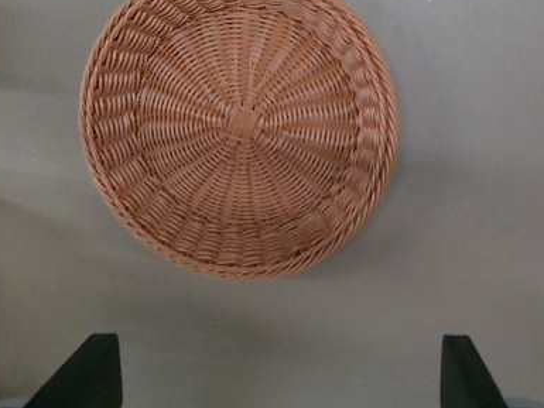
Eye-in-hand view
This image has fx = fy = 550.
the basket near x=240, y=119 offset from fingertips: Left 6.9cm; up 3.7cm; forward 38.5cm.
